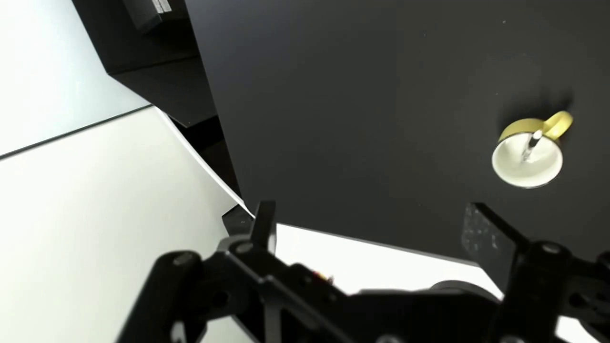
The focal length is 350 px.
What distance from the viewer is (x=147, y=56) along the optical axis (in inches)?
61.83

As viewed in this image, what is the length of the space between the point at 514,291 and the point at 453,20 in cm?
60.1

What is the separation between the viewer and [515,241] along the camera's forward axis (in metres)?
0.125

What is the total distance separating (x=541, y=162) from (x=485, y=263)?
20.72 inches

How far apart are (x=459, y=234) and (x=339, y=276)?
0.407 m

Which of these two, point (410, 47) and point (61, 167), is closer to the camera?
point (410, 47)

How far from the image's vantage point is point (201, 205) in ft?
5.755

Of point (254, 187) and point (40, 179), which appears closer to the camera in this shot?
point (254, 187)

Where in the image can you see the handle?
(559, 124)

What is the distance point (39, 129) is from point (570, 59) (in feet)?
5.089

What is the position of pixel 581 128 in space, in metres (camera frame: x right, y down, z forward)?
(0.437, -0.071, 0.557)

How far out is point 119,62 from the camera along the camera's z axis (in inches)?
58.06

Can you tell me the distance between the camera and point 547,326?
0.244ft

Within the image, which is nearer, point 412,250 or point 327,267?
point 412,250

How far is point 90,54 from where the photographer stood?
1391 millimetres

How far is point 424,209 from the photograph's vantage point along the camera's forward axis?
774 millimetres

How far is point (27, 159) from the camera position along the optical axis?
1.233m

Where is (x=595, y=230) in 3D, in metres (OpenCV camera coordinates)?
(0.509, 0.101, 0.618)
